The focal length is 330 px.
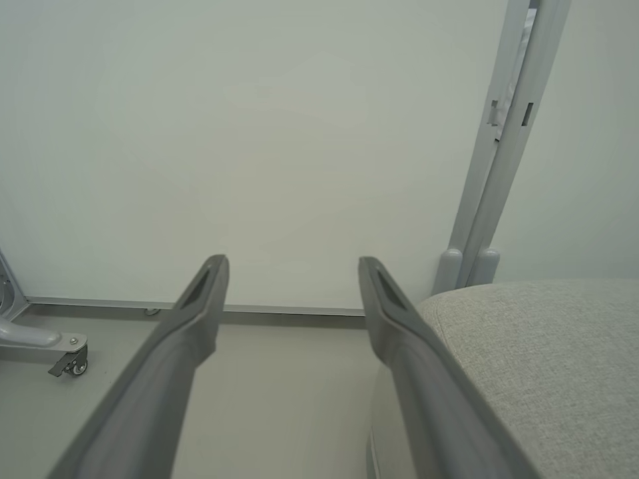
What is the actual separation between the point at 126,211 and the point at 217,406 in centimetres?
40.4

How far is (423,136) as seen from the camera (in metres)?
0.54

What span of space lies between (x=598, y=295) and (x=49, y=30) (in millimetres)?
781

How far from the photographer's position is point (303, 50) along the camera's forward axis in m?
0.47

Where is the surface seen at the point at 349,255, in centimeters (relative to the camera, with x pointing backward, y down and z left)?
(-64.6, 3.1, -5.6)

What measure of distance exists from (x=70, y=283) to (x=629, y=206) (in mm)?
1101

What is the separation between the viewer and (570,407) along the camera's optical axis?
244 millimetres

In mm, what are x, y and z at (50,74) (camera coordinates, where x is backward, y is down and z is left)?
(-460, -264, 425)

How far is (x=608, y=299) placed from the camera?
34.3 cm

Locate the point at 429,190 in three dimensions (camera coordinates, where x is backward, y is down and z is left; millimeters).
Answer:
(-586, -83, -187)

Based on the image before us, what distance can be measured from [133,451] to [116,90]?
1.916 feet

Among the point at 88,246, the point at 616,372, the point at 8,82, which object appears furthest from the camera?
the point at 88,246

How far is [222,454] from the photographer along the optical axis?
1.664 feet

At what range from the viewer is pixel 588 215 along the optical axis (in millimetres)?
613

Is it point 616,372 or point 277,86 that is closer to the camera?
point 616,372

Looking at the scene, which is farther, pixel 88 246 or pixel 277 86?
pixel 88 246

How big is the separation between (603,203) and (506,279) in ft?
0.66

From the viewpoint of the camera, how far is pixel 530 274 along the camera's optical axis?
67.6 cm

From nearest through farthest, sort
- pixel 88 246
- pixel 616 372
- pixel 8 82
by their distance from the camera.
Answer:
pixel 616 372, pixel 8 82, pixel 88 246

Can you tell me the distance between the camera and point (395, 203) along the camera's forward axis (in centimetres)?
59.5

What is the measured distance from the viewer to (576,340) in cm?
29.3

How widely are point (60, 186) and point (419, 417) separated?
715 mm
